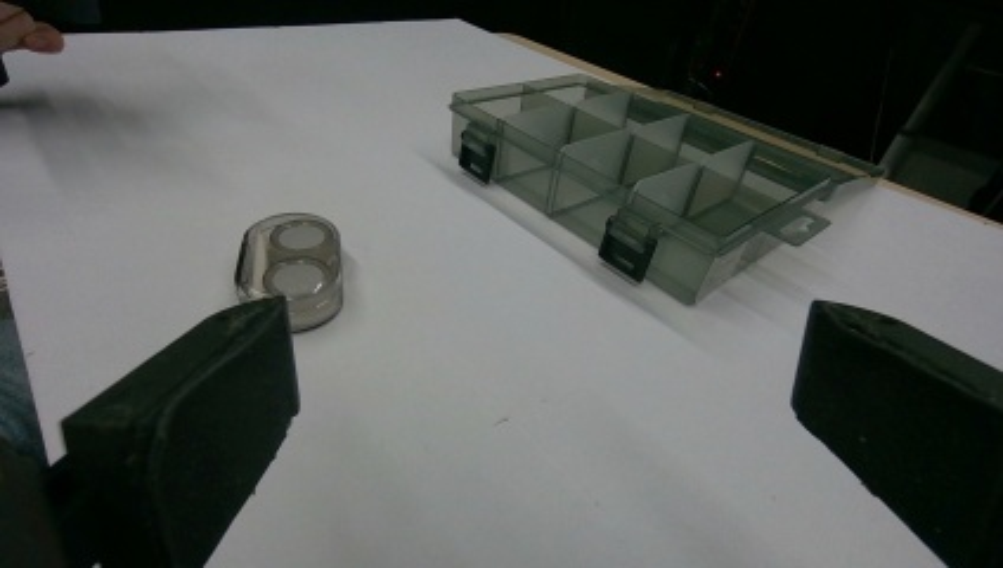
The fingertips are 3 inches off the work surface.
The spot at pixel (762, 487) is 0 inches above the work surface.
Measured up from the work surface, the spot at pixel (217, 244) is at 0 inches.
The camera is 6 inches above the work surface.
